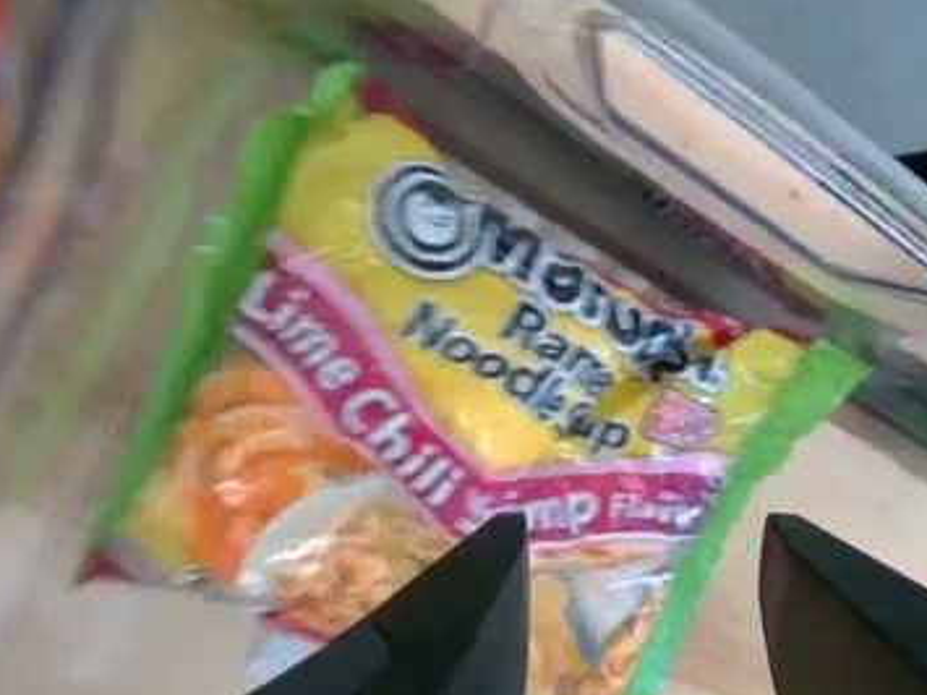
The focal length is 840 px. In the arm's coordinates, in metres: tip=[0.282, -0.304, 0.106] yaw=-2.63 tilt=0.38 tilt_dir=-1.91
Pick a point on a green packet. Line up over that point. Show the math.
Green packet: at (411, 390)
Where the gripper would land: (545, 472)
Offset right in the picture ~ -0.025 m
Offset up in the picture ~ 0.016 m
Picture right, in the arm's axes = (cos(yaw), sin(yaw)) = (cos(-2.63), sin(-2.63)) = (-0.872, -0.490)
Picture up, in the arm's axes = (-sin(yaw), cos(yaw)) = (0.490, -0.872)
Move = offset right * picture right + offset up * picture up = -0.025 * (-0.872, -0.490) + 0.016 * (0.490, -0.872) = (0.030, -0.002) m
New position = tip + move = (0.282, -0.304) + (0.030, -0.002) = (0.312, -0.306) m
Length of the move = sqrt(0.030**2 + (-0.002)**2) = 0.030 m
Already lined up (within 0.02 m)? 0.030 >= 0.02, so no
